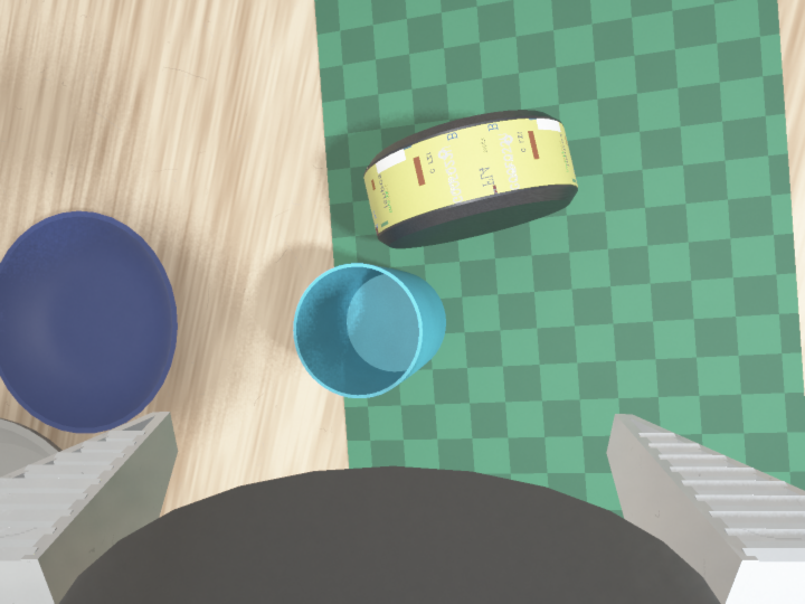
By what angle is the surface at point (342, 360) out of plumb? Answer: 1°.
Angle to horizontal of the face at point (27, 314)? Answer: 37°.
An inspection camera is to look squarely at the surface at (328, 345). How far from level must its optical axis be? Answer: 1°.
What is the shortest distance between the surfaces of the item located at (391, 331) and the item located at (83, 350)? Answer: 83mm.
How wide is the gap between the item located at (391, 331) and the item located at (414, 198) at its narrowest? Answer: 9mm.
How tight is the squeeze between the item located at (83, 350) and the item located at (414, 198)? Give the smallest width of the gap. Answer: 120mm.
